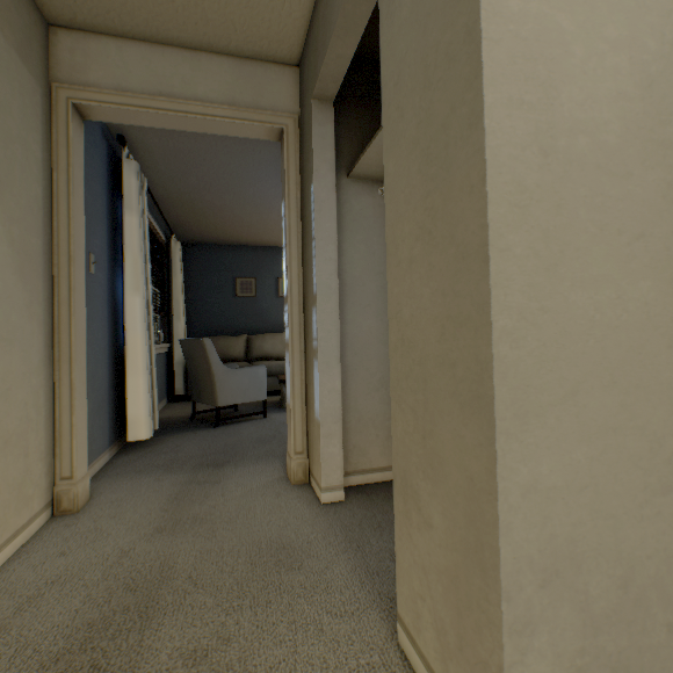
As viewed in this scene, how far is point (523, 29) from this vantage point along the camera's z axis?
67 centimetres

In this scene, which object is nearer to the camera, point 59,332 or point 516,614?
point 516,614

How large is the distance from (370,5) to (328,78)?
16.6 inches

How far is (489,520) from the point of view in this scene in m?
0.67

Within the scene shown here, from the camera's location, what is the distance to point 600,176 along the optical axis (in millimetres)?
713

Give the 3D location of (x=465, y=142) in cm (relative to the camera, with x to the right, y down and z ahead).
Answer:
(24, -37, 69)

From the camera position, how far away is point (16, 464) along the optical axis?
1549mm

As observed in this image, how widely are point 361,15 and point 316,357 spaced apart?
148 cm

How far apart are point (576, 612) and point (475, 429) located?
0.37 m

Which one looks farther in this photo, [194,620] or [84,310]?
[84,310]

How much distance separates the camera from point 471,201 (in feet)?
2.24

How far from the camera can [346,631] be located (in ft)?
3.57

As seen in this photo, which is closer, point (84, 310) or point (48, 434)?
point (48, 434)

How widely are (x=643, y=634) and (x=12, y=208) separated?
2.38 meters

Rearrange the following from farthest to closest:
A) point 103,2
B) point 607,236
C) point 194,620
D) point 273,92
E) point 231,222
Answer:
point 231,222, point 273,92, point 103,2, point 194,620, point 607,236

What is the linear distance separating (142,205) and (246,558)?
2841mm

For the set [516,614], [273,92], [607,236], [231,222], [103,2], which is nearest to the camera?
[516,614]

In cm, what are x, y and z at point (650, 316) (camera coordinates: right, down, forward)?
(62, -4, 74)

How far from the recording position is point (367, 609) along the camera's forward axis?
3.85ft

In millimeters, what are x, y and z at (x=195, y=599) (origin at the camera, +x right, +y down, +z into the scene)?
(-464, 863, 1233)

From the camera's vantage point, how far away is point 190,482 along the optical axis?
7.37 ft

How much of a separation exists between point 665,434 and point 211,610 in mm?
1313

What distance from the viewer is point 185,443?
3082 millimetres
